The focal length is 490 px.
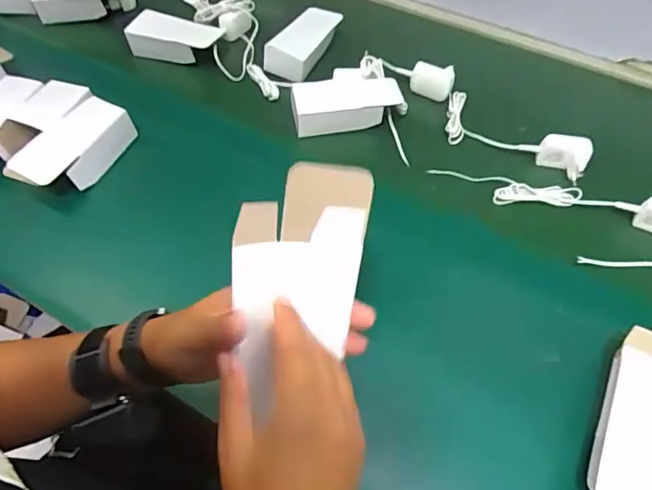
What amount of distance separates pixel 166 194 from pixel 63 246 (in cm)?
14.4

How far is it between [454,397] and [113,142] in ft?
1.668

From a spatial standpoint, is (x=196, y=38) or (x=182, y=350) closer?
(x=182, y=350)

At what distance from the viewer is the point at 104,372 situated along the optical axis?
0.372m

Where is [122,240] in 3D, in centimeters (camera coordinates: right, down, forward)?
(-26.3, -0.6, 62.7)

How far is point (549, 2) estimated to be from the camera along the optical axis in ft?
3.134

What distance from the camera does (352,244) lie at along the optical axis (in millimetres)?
349

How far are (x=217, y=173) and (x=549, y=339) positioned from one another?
448 mm

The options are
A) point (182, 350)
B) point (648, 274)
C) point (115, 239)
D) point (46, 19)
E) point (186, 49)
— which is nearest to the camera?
point (182, 350)

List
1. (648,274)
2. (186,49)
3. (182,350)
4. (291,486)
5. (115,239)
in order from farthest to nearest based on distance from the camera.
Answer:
(186,49)
(115,239)
(648,274)
(182,350)
(291,486)

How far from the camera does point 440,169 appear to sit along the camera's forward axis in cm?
64.9

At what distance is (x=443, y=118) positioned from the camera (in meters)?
0.722

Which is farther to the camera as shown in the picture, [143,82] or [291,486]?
[143,82]

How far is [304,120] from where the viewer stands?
643 mm

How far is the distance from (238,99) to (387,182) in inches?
10.78

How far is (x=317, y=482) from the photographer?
265mm

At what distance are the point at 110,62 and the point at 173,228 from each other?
1.091ft

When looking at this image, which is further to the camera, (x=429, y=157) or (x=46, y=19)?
(x=46, y=19)

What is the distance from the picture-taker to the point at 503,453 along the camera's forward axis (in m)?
0.457

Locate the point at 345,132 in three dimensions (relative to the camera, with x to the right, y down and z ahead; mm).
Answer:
(27, -153, 669)

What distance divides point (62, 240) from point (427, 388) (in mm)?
476

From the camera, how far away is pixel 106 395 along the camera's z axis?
38.1 cm

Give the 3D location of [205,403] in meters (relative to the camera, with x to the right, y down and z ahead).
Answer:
(-0.116, 0.152, 0.465)
